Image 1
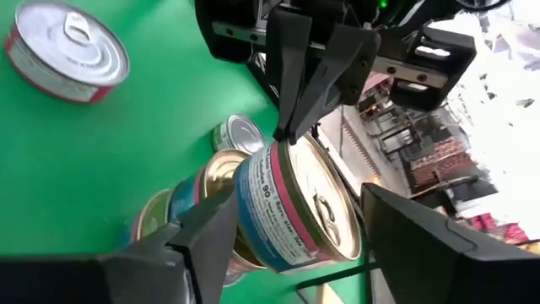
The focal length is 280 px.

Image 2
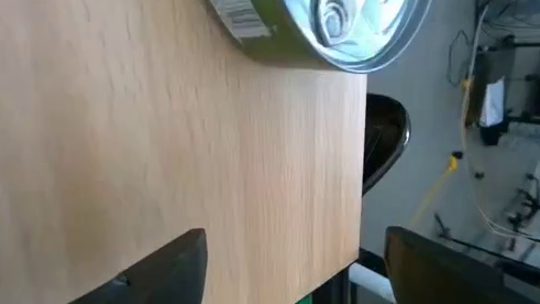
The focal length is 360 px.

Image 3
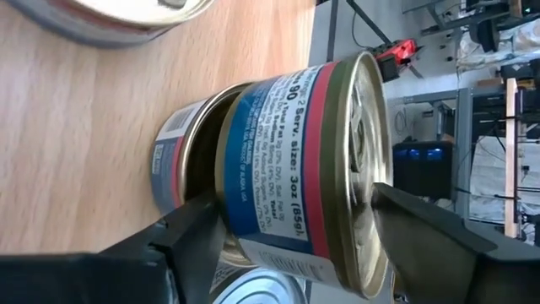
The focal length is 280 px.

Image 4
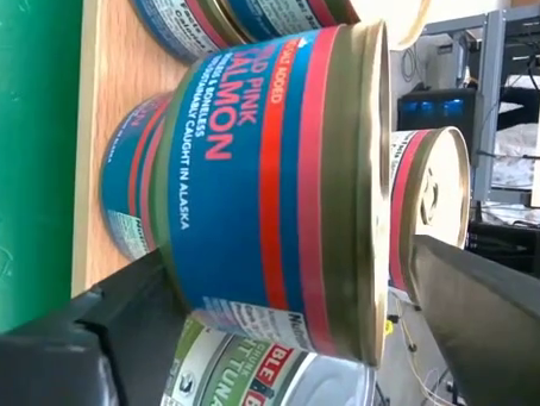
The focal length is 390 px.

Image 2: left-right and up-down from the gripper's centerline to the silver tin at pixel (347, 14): right 1.7cm / up 6.6cm
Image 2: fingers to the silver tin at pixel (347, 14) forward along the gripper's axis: 2.4cm
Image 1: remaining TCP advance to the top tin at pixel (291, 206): 2.4cm
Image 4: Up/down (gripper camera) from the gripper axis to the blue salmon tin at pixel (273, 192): up
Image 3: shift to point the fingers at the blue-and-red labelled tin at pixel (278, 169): left 0.8cm / up 2.0cm
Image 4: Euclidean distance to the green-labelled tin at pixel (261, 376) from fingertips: 5.0cm
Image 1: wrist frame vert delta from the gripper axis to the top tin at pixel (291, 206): down 1.8cm
